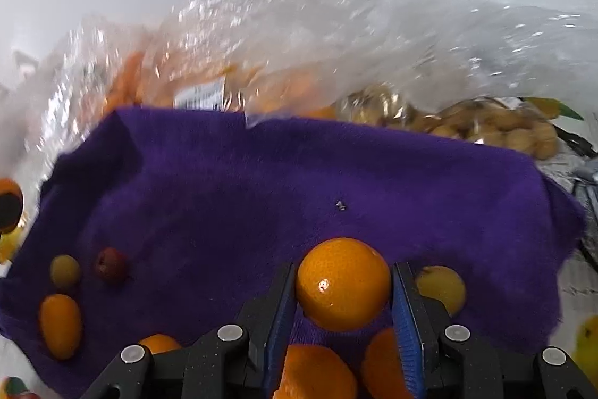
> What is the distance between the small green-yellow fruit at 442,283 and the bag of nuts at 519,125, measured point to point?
13.2 centimetres.
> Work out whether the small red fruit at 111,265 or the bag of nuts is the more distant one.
The bag of nuts.
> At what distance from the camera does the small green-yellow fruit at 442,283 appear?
13.8 centimetres.
